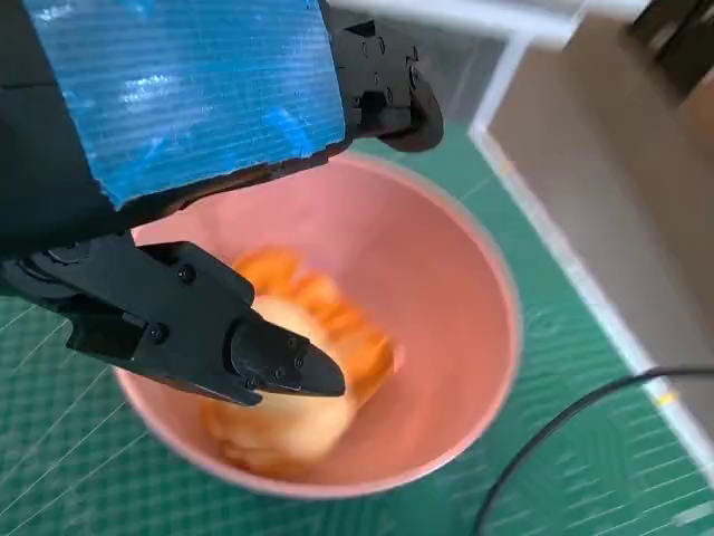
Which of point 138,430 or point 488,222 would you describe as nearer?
point 138,430

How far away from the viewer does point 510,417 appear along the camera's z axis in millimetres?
280

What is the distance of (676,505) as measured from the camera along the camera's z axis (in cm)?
26.5

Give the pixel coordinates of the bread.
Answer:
(292, 427)

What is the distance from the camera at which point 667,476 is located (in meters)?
0.275

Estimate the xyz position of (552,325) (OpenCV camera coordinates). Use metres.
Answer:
(0.149, 0.041, 0.330)

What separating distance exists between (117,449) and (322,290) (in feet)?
0.460

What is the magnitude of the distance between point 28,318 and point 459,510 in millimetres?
285

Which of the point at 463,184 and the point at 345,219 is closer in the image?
the point at 345,219

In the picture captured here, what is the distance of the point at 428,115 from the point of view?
0.444ft

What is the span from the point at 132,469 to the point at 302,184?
0.600 feet

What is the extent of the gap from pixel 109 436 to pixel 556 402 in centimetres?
27.4

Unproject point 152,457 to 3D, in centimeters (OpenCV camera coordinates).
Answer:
(-11.0, 10.1, 23.5)

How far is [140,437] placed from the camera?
0.788 ft

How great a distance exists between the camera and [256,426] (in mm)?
177

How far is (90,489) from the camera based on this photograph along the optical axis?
0.221 metres

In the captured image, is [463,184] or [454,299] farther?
[463,184]

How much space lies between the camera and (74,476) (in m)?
0.224
